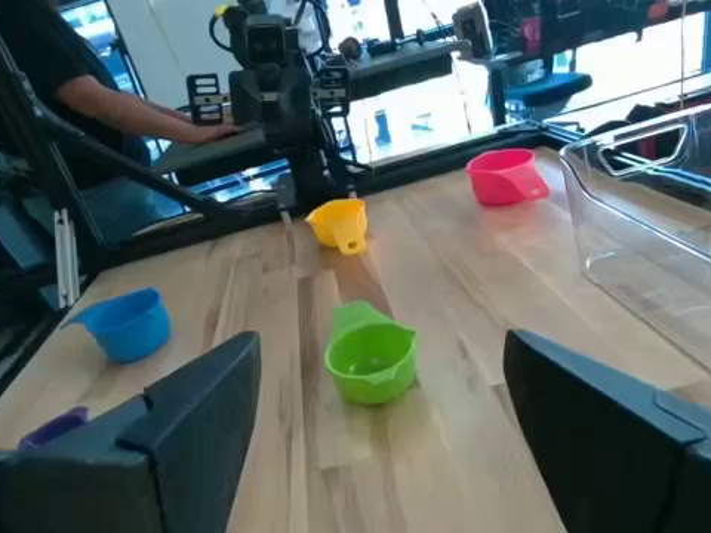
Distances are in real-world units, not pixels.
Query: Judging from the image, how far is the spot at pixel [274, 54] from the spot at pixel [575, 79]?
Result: 298cm
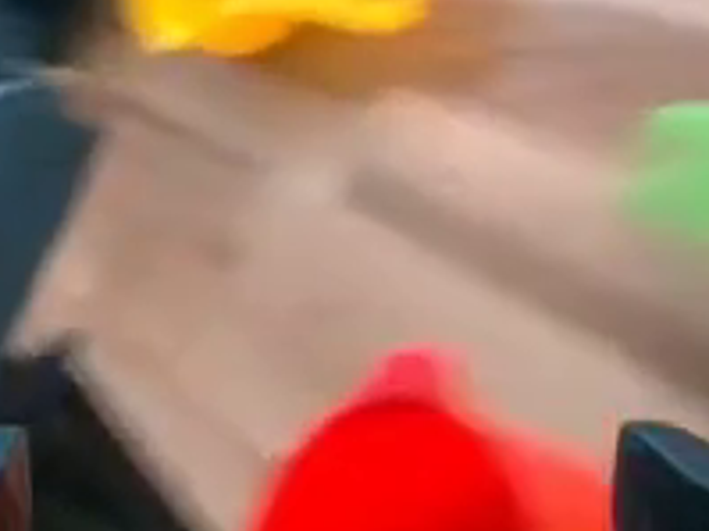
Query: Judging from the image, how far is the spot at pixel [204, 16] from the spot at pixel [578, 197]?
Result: 16cm
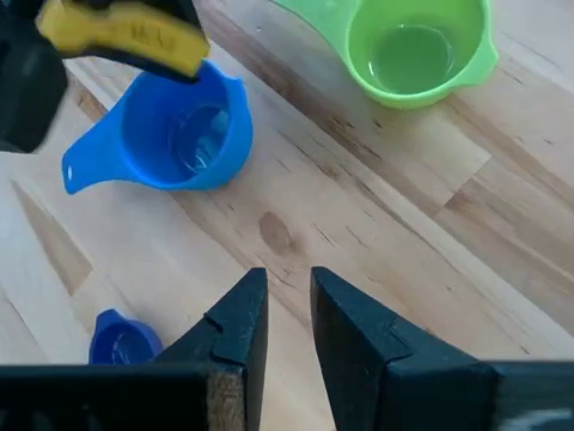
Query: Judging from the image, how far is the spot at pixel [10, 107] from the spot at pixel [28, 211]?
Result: 24cm
